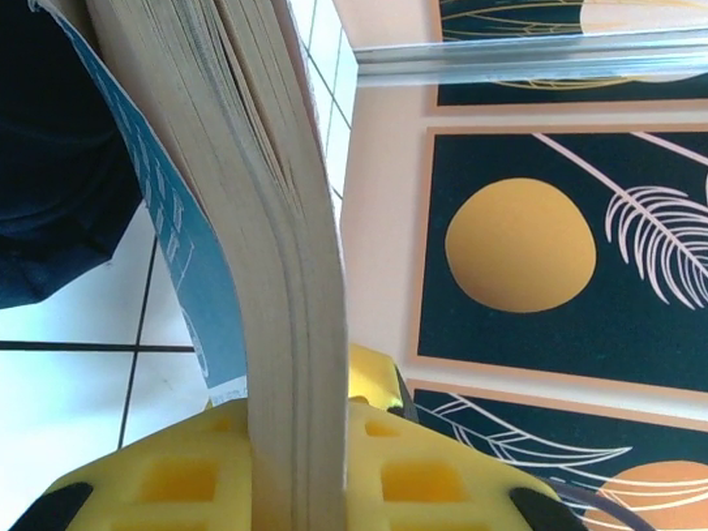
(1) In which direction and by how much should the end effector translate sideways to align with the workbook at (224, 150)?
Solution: Left 1.0 centimeters.
